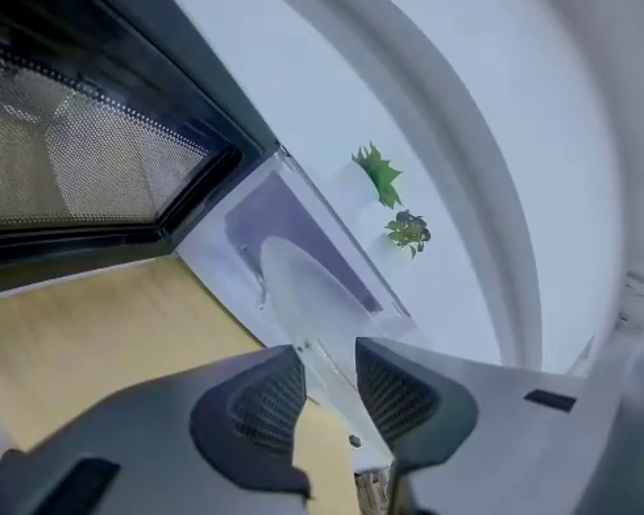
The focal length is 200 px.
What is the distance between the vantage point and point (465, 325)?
0.718m

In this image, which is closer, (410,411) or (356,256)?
(410,411)

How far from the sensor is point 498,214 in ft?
1.783

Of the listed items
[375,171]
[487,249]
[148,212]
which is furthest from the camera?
[487,249]

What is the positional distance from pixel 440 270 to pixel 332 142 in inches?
22.13

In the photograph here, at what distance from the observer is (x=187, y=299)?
278 millimetres

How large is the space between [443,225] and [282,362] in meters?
0.684

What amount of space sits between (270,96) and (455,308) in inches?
39.03

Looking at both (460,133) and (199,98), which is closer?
(199,98)

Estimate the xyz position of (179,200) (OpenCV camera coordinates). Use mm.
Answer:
(-177, -68, 212)

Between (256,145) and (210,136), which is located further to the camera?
(256,145)

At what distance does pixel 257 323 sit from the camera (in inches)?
13.07

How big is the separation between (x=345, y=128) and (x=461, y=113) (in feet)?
1.148

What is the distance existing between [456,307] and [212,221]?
0.849 m

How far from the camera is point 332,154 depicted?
538 mm

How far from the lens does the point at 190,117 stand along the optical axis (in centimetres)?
11.8

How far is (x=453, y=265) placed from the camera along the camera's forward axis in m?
0.642

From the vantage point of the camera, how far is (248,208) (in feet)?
0.927

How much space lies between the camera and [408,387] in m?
0.070

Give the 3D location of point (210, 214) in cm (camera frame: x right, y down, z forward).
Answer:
(-16.5, -6.3, 26.9)

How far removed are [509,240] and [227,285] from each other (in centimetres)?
87.9

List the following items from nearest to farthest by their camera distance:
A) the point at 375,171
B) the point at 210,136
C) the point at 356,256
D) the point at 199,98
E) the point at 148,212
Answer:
the point at 199,98 → the point at 210,136 → the point at 148,212 → the point at 356,256 → the point at 375,171

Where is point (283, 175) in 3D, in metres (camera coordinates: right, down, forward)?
(-0.053, -0.113, 0.260)
